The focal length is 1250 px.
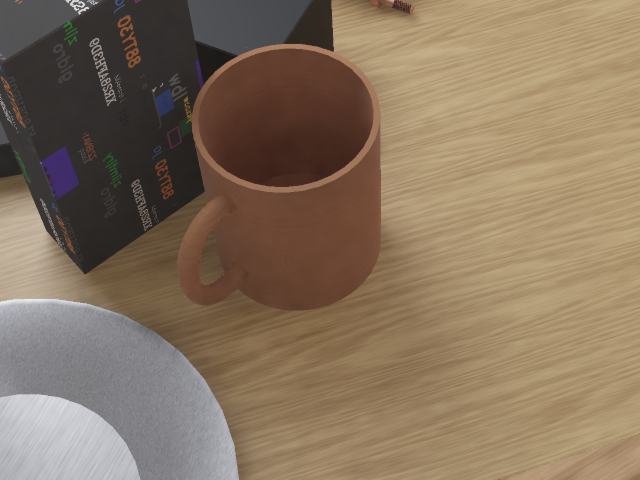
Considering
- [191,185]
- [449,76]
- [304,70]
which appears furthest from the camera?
[449,76]

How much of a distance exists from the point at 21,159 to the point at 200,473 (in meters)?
0.175

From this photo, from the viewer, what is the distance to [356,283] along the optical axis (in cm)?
64.0

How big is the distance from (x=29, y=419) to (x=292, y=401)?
12.8 cm

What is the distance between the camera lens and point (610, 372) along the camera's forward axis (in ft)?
2.008

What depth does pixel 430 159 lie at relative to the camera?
68.7 centimetres

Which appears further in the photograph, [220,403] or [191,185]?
[191,185]

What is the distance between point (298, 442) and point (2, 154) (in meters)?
0.229

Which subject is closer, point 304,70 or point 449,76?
point 304,70

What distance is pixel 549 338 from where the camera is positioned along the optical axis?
62.4 cm

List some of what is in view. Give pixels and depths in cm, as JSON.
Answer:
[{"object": "bolt", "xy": [395, 5], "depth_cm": 74.1}]

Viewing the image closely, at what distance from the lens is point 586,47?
0.726 m

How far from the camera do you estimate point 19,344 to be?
622mm

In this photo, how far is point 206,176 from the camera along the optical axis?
576 millimetres

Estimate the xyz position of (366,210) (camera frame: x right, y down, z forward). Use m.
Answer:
(0.022, -0.014, 0.597)

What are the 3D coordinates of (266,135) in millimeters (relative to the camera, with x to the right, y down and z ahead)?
(-28, -54, 648)

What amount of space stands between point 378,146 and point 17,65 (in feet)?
0.546

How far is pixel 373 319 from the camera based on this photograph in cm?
63.4
